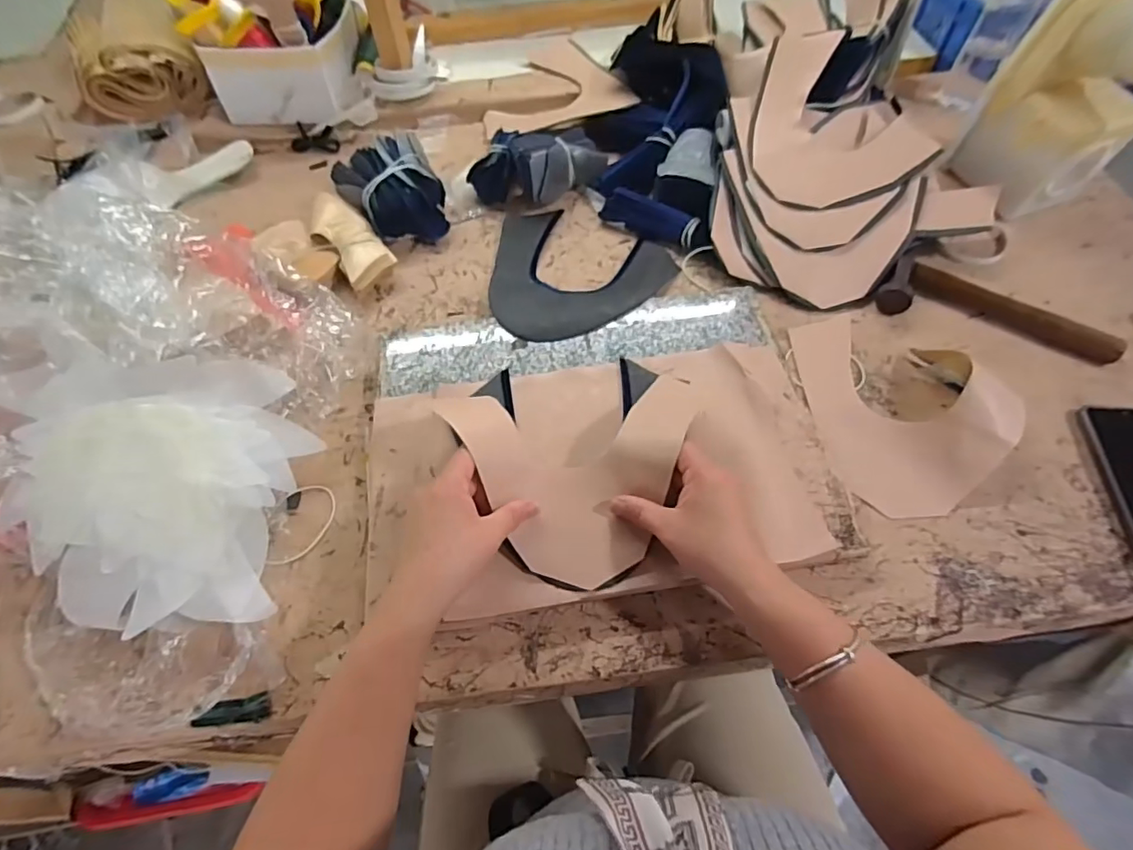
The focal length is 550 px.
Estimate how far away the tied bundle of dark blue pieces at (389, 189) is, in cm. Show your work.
Edges: (376, 137), (439, 240)
Real span ≈ 14.4 cm
Span in the image = √((439 − 376)² + (240 − 137)²) = 121 px
Depth = focal length × real span / span in the image = 550 × 14.4 / 121 = 65.5 cm
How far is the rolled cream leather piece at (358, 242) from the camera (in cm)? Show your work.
Edges: (315, 198), (379, 279)
Real span ≈ 12.0 cm
Span in the image = √((379 − 315)² + (279 − 198)²) = 103 px
Depth = focal length × real span / span in the image = 550 × 12.0 / 103 = 64.1 cm
